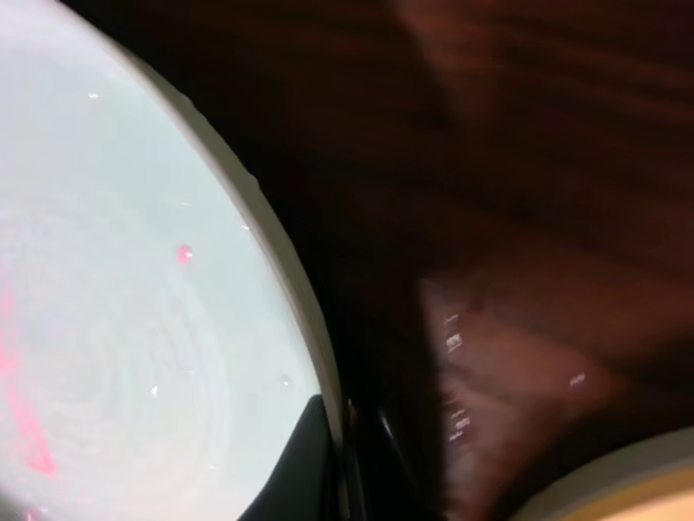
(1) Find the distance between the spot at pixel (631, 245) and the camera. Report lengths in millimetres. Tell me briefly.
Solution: The camera is 107 millimeters from the spot at pixel (631, 245).
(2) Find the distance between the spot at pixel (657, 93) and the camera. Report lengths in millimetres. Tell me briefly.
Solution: The camera is 98 millimeters from the spot at pixel (657, 93).
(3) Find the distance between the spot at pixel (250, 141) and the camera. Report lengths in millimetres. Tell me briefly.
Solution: The camera is 116 millimeters from the spot at pixel (250, 141).
